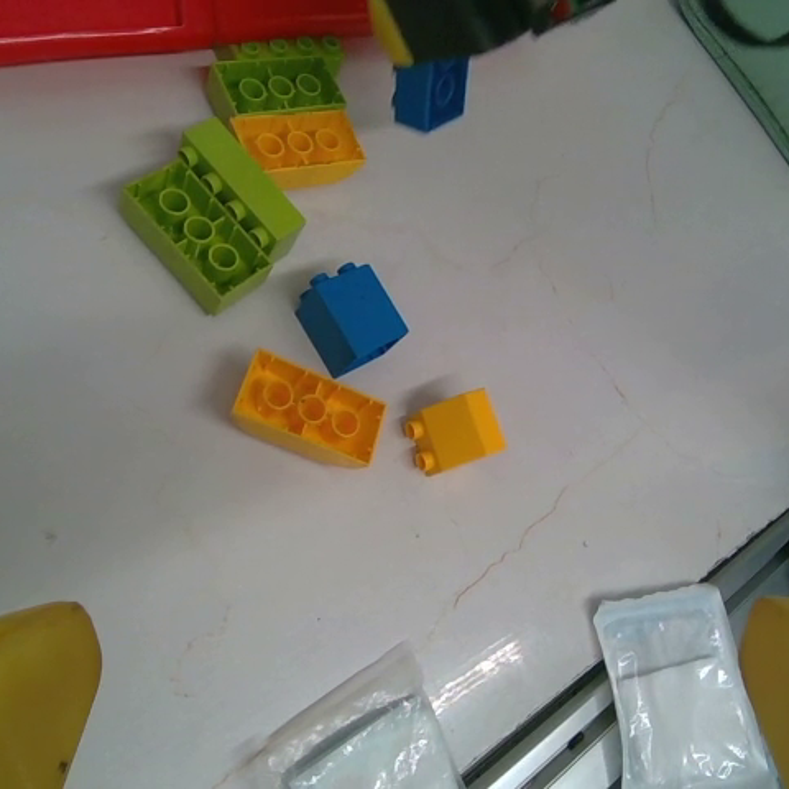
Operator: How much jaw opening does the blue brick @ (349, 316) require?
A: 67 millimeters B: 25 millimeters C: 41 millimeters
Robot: C
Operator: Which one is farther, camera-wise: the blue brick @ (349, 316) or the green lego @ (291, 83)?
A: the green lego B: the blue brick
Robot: A
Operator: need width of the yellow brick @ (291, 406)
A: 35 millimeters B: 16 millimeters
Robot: A
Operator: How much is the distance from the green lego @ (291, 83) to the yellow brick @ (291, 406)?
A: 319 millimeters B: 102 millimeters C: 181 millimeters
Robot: C
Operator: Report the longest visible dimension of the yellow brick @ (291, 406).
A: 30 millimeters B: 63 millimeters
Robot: B
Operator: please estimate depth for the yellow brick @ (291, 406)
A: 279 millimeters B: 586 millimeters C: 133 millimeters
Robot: A
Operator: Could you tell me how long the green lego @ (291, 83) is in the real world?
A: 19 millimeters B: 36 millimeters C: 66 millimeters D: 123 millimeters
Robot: C
